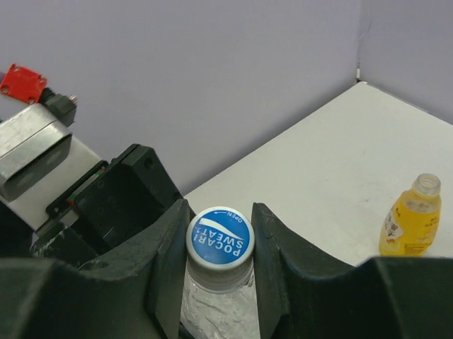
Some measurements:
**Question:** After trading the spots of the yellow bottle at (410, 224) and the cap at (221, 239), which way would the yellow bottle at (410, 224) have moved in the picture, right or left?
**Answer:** Left

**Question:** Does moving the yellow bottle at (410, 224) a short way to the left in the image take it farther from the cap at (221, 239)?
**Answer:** No

